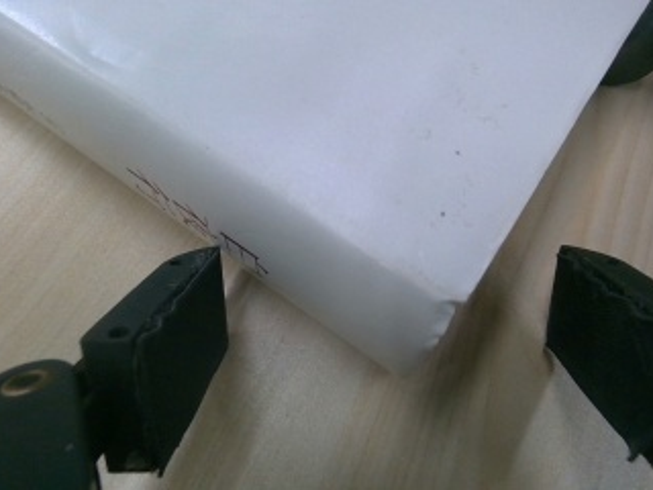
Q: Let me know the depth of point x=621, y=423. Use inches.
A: 2.7
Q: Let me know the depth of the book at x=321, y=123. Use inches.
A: 3.0
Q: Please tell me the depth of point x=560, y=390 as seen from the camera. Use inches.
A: 3.9
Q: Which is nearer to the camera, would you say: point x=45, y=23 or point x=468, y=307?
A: point x=45, y=23
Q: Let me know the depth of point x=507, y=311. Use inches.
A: 4.2
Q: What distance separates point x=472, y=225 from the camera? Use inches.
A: 3.1
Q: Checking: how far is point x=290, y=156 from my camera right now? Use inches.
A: 2.9
